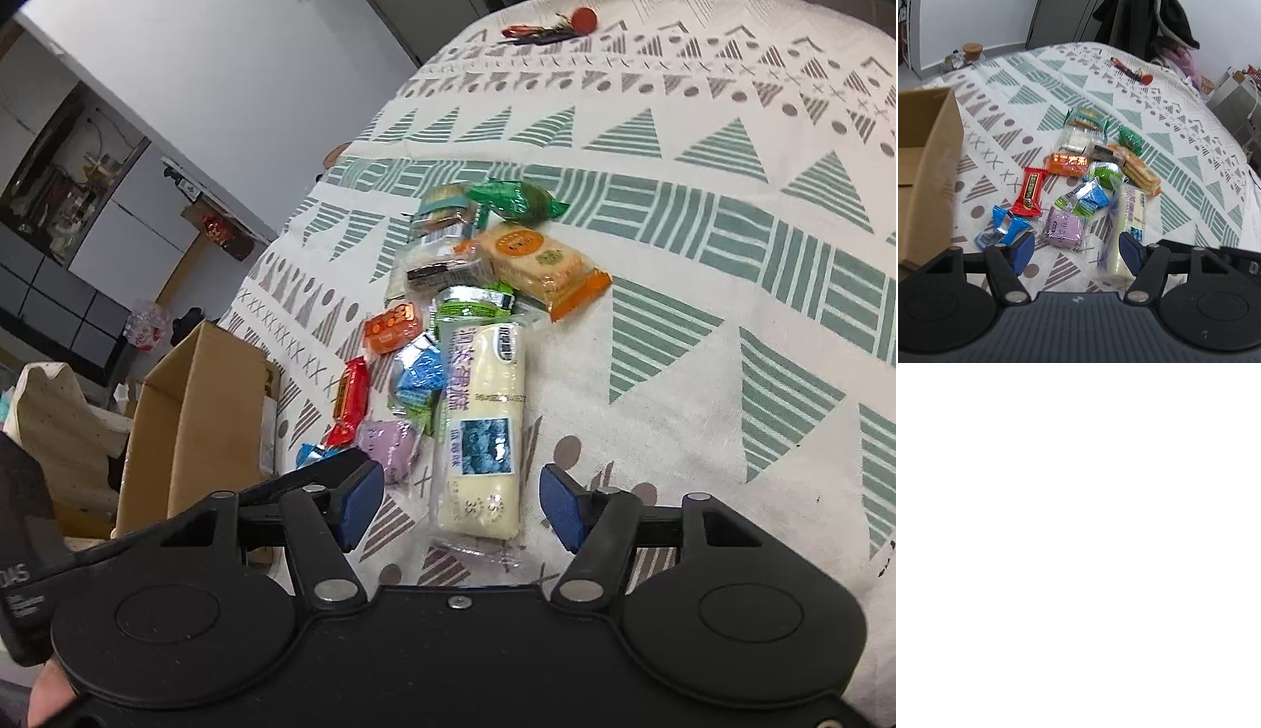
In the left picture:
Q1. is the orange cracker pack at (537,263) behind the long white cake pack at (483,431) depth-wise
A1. yes

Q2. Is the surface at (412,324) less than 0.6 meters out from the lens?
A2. yes

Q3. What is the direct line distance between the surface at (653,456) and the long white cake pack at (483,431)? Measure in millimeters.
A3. Roughly 84 millimeters.

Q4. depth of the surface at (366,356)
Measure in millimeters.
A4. 325 millimeters.

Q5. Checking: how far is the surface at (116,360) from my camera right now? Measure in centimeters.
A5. Maybe 232 centimeters.

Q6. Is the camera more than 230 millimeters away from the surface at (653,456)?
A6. no

